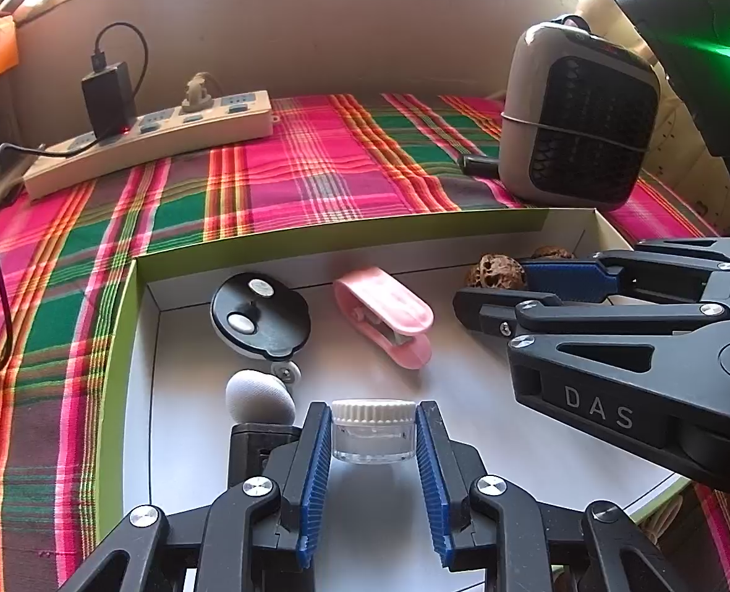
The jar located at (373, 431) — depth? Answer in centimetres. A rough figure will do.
10 cm, roughly.

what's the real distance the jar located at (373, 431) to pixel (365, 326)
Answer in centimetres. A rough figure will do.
Best guess: 6 cm.

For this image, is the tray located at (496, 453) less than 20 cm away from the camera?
Yes

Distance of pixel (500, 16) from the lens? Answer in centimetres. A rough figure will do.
Maybe 39 cm.

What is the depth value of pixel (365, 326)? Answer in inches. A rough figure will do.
6 in.

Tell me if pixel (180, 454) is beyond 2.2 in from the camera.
Yes

